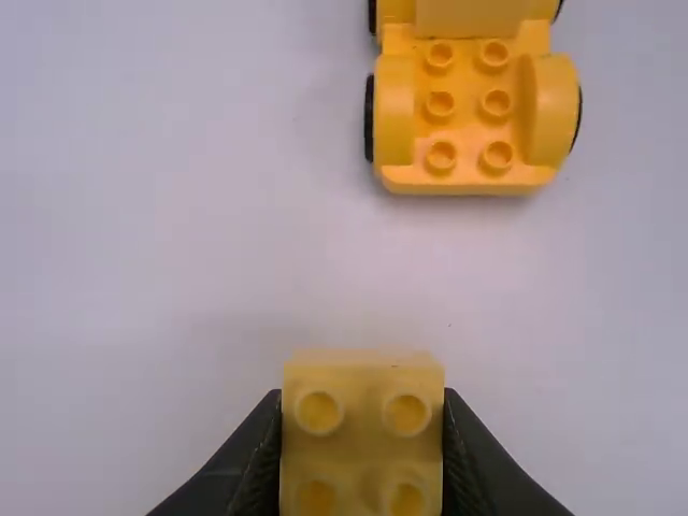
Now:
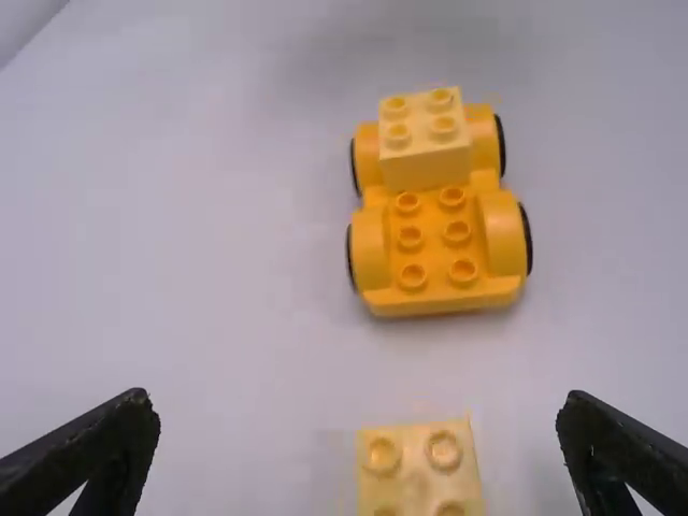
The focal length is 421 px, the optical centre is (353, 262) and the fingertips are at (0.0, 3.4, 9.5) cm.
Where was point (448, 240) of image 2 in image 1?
[486, 113]
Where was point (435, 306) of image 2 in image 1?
[458, 190]
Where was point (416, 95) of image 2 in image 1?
out of view
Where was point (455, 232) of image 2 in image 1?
[493, 103]
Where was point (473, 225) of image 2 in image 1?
[516, 97]
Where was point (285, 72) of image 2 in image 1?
out of view
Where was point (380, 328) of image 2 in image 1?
[388, 204]
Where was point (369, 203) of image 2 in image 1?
[390, 49]
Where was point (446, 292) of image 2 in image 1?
[474, 178]
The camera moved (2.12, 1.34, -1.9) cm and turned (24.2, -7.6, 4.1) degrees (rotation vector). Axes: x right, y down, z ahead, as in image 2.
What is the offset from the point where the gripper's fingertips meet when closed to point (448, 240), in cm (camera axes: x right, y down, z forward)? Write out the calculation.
In image 1: (486, 113)
Lens distortion: small
Corrected for the turn = (486, 113) rotated by (-24.2, 7.6, -4.1) degrees = (536, 283)
Parallax in x = 536 − 448 = 88 px
Pixels from centre = 536 − 353 = 183 px
Depth = (focal length × move right − pixels from centre × move ahead) / parallax = (421 × 2.12 − 183 × (-1.9)) / 88 = (892.52 − (-347.7)) / 88 = 1240.22 / 88 = 14.1 cm
Right of the camera = (x − centre x) × depth / focal length = (448 − 353) × 14.1 / 421 = 3.2 cm
Down from the camera = (y − centre y) × depth / focal length = (240 − 262) × 14.1 / 421 = -0.7 cm
From the fingertips = (right, down, depth) − fingertips = (3.2, -0.7, 14.1) − (0.0, 3.4, 9.5) = (3.2, -4.1, 4.6) cm
Would closing now pinch that exact spot? no
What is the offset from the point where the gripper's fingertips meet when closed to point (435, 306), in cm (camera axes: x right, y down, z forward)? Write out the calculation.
In image 1: (458, 190)
Lens distortion: small
Corrected for the turn = (458, 190) rotated by (-24.2, 7.6, -4.1) degrees = (523, 362)
Parallax in x = 523 − 435 = 88 px
Pixels from centre = 523 − 353 = 170 px
Depth = (focal length × move right − pixels from centre × move ahead) / parallax = (421 × 2.12 − 170 × (-1.9)) / 88 = (892.52 − (-323)) / 88 = 1215.52 / 88 = 13.8 cm
Right of the camera = (x − centre x) × depth / focal length = (435 − 353) × 13.8 / 421 = 2.7 cm
Down from the camera = (y − centre y) × depth / focal length = (306 − 262) × 13.8 / 421 = 1.4 cm
From the fingertips = (right, down, depth) − fingertips = (2.7, 1.4, 13.8) − (0.0, 3.4, 9.5) = (2.7, -2.0, 4.3) cm
Would closing now pinch that exact spot? no
